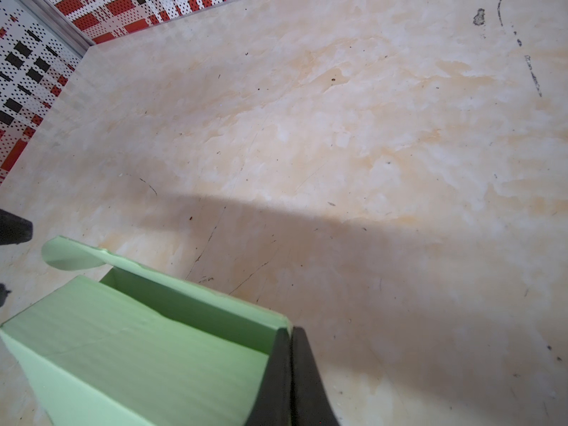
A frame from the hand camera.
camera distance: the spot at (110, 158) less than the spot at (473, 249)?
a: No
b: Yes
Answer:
a
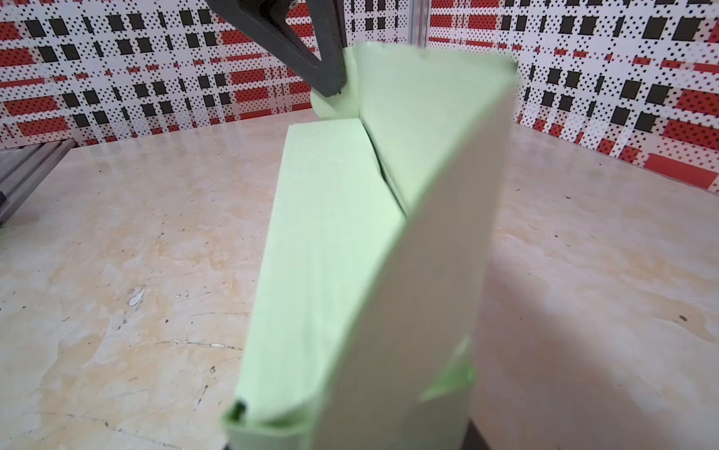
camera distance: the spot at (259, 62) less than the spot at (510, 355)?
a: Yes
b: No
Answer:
b
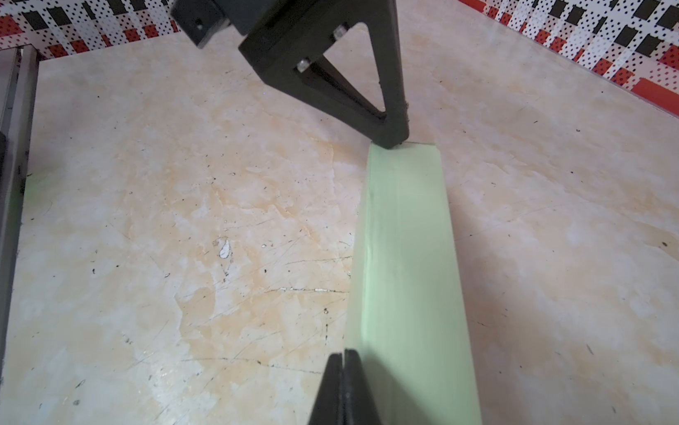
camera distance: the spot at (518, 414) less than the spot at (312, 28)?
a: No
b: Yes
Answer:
a
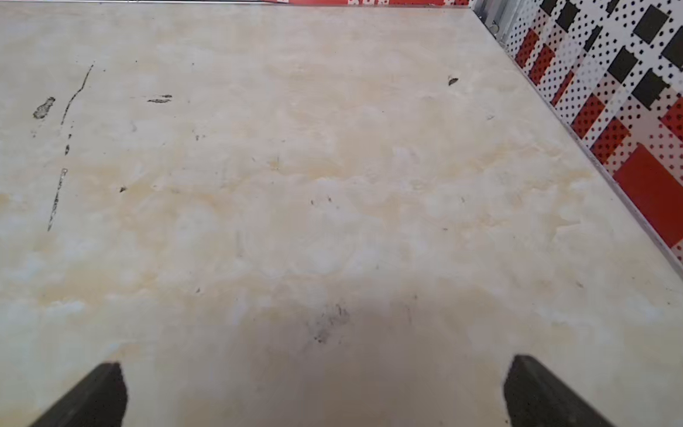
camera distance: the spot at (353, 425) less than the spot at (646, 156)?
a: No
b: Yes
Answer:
b
